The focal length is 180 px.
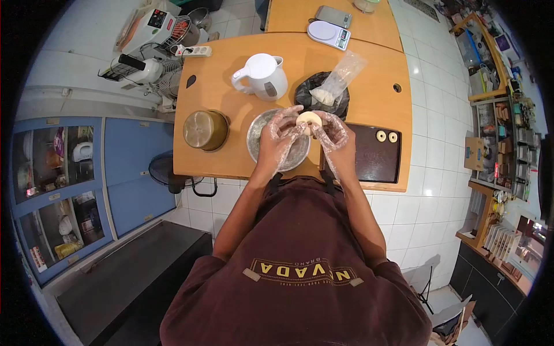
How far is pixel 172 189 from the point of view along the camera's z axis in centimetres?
129.6

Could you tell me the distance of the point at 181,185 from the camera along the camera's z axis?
4.205 feet

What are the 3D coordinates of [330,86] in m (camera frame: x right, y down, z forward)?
(0.190, -0.352, 0.589)

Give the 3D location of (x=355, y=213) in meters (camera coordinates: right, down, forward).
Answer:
(0.163, 0.073, 0.355)

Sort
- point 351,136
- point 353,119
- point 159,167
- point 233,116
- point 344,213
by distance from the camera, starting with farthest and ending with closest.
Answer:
point 159,167, point 233,116, point 353,119, point 344,213, point 351,136

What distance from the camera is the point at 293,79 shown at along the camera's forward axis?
68.8cm

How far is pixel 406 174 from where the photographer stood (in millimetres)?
683

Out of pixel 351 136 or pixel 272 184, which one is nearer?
pixel 351 136

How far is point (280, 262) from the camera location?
253mm

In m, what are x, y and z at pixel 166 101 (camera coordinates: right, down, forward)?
(-1.064, -0.729, 1.280)

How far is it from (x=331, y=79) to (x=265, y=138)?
1.330 feet

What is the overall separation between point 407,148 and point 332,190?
507mm

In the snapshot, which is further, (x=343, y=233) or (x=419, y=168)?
(x=419, y=168)

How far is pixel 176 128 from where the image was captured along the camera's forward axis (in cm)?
77.1

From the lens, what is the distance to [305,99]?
0.660m

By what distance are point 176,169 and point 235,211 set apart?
0.657m

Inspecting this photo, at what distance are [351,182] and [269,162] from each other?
16.6 cm

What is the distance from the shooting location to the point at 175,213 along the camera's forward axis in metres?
1.572

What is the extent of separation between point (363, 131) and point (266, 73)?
0.463 meters

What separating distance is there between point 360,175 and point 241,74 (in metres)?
0.621

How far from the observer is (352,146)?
0.322m

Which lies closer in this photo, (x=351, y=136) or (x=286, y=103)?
(x=351, y=136)

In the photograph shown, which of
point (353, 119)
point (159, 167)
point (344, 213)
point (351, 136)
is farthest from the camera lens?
point (159, 167)
